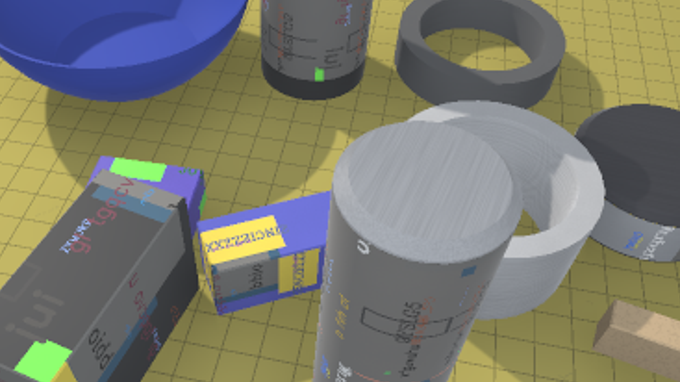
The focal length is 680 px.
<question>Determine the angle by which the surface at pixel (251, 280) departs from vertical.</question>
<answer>Approx. 0°</answer>
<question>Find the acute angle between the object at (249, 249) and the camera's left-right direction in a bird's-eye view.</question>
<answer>Approx. 21°</answer>
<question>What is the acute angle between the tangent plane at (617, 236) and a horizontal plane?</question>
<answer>Approx. 90°</answer>
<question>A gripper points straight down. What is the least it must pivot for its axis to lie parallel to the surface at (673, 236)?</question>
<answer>Approx. 1°</answer>
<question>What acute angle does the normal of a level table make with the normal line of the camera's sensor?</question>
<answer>Approx. 43°</answer>
